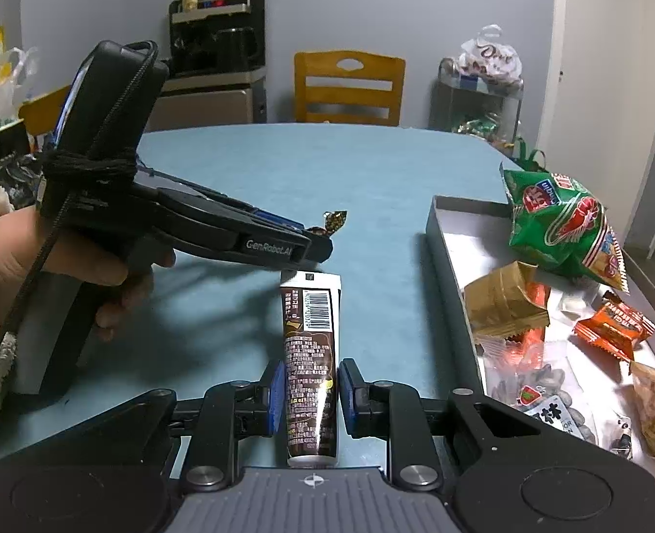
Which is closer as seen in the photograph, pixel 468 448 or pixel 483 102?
pixel 468 448

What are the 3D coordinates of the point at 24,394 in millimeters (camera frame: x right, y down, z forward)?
(-190, 78, 157)

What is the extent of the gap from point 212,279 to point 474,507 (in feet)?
0.80

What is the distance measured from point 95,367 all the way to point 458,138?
0.70 meters

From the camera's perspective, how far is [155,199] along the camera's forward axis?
0.15 m

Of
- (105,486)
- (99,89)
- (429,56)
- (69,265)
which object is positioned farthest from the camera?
(429,56)

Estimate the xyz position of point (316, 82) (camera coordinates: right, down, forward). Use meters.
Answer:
(-0.043, -0.779, 1.394)

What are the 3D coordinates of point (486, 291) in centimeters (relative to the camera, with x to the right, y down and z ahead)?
(9.5, 1.4, 20.0)

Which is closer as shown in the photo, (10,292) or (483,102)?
(10,292)

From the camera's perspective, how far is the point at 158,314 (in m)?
0.23

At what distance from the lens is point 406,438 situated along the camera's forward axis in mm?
67

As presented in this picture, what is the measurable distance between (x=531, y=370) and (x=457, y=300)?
0.195ft

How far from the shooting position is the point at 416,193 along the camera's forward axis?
1.338ft

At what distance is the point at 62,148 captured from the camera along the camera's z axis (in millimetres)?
121

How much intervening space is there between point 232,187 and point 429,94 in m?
1.37

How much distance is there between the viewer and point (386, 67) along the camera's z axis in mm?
1259

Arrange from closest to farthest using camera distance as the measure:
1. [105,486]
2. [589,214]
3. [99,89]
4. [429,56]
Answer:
[105,486] < [99,89] < [589,214] < [429,56]

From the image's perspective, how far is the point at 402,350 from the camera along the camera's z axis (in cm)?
20.9

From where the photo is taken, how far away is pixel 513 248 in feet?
0.82

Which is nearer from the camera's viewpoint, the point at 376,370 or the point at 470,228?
the point at 376,370

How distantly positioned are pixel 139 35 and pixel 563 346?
1.88 meters

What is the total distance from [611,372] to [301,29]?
1.59 meters

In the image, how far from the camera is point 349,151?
0.53m
